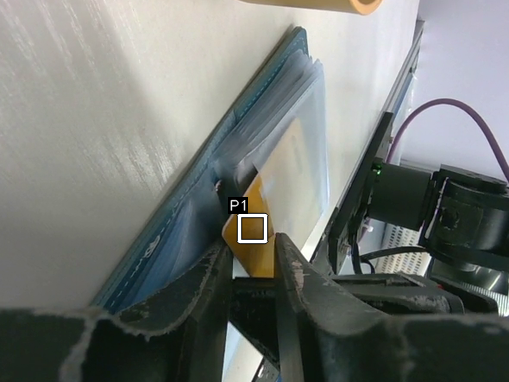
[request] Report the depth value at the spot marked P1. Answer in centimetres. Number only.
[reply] 14.2
